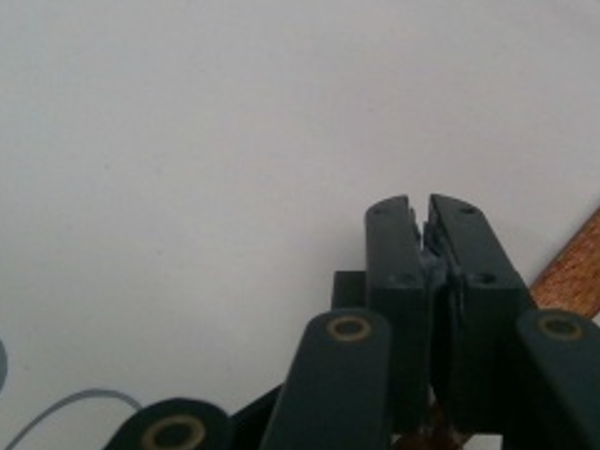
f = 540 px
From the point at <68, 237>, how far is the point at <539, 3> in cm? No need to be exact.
14 cm.

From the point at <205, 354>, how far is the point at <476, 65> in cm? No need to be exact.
10 cm.

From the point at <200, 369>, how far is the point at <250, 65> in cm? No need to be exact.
8 cm.

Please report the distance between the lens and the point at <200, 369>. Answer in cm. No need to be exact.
12 cm.

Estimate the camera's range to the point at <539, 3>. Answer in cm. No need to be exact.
14 cm.

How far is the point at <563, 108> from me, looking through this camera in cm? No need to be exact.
13 cm.

